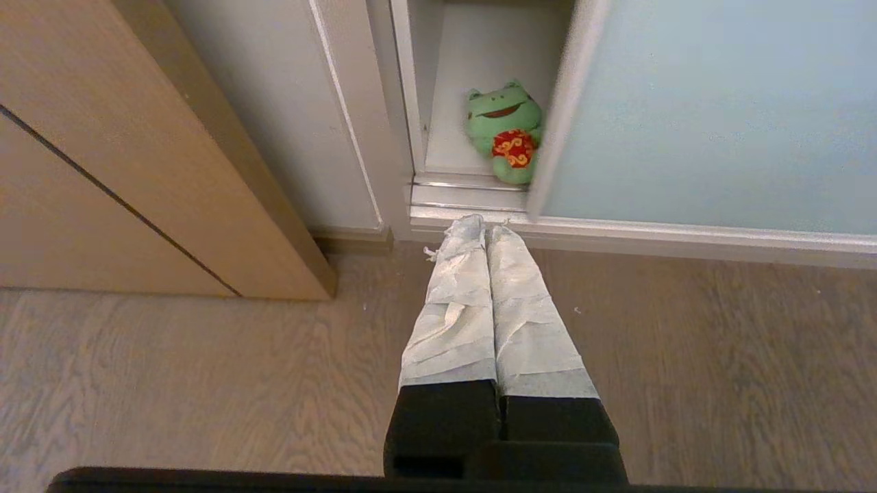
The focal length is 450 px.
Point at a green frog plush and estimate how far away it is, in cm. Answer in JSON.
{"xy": [504, 129], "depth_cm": 72.3}
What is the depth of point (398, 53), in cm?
55.6
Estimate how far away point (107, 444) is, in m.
0.676
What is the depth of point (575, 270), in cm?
77.8
